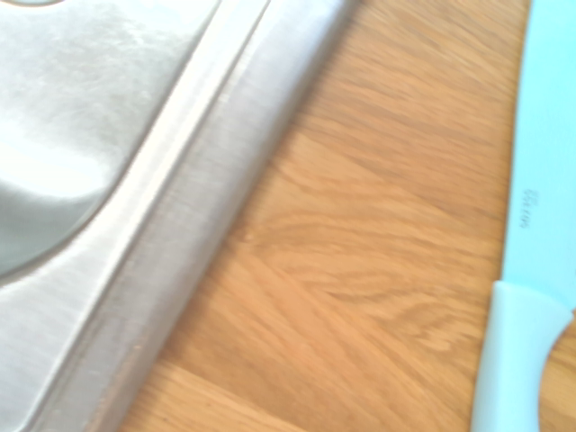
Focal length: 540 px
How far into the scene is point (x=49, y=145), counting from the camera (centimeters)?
The camera is separated from point (x=49, y=145) by 19.5 cm.
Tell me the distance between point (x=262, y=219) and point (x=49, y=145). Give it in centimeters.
Point (x=262, y=219) and point (x=49, y=145) are 8.0 cm apart.
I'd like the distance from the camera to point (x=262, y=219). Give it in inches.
Point (x=262, y=219) has a depth from the camera of 8.1 in.
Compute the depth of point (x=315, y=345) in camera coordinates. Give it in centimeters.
Point (x=315, y=345) appears at a camera distance of 20.9 cm.
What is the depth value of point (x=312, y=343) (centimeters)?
The range from the camera to point (x=312, y=343) is 20.9 cm.
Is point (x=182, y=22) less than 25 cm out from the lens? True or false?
true
